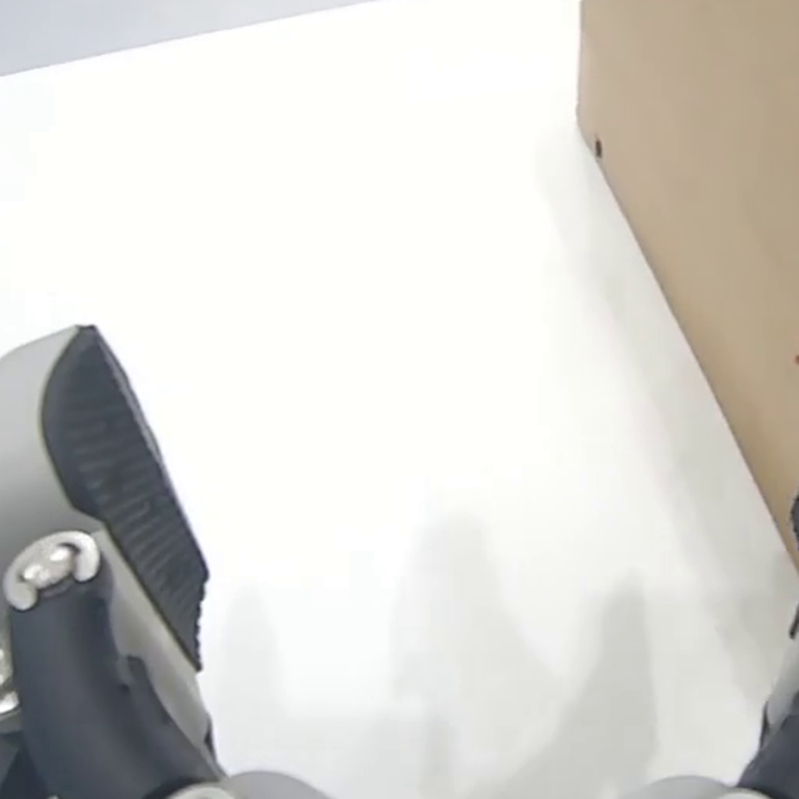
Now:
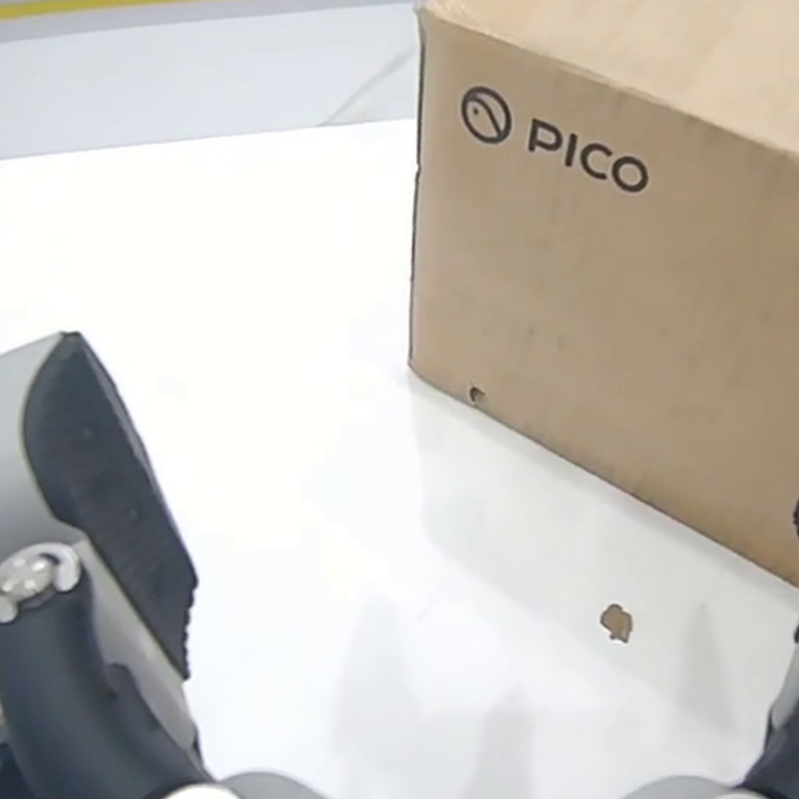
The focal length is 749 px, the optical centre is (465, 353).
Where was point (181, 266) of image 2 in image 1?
[391, 124]
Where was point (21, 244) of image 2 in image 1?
[234, 112]
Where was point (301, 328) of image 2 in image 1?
[520, 183]
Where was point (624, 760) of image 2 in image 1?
out of view
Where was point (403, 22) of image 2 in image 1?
out of view
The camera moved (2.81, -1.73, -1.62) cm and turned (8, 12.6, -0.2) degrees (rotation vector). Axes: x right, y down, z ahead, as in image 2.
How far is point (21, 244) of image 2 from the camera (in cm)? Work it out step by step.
Match in image 1: (234, 112)
Lens distortion: too large to triangulate
Depth ≈ 37.9 cm
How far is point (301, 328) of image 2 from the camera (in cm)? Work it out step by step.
Match in image 1: (520, 183)
Lens distortion: small
Corrected for the turn = (520, 183) rotated by (-8, -12.6, 0.2) degrees = (355, 290)
Disparity in x = 355 - 301 = 54 px
Pixels from centre = 355 - 465 = -110 px
Depth = (focal length * move right - pixels from centre * move ahead) / disparity = (749 * 2.81 - (-110) * (-1.62)) / 54 = (2104.69 - 178.2) / 54 = 1926.49 / 54 = 35.7 cm
